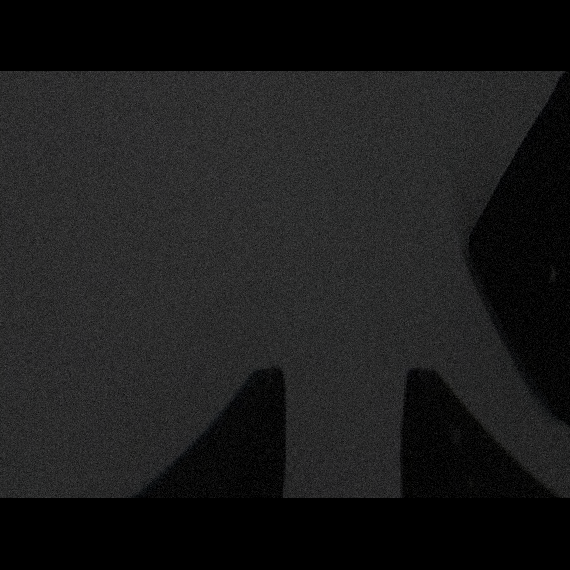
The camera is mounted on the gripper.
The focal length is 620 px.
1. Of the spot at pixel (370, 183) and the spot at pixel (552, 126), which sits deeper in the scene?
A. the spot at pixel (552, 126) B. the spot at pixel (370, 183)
B
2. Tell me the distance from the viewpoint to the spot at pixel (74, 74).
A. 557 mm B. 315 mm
A
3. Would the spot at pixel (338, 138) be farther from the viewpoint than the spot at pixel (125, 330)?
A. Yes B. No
A
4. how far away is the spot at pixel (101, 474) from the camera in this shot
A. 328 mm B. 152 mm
A
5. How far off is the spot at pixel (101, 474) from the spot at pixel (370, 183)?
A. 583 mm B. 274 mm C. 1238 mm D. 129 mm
B
